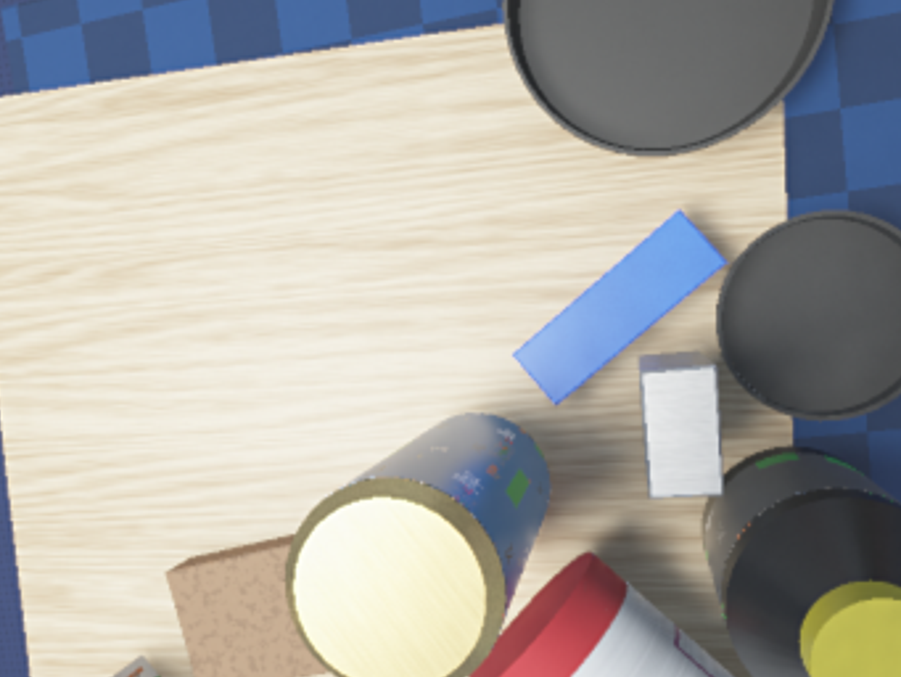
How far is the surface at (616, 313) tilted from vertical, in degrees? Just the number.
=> 90
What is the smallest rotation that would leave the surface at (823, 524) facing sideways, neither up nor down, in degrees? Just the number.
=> 34
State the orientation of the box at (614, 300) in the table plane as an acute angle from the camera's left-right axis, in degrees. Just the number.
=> 41
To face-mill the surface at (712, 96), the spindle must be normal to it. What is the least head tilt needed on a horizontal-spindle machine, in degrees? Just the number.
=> 90
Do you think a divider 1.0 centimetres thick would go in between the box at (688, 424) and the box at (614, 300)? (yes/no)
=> no
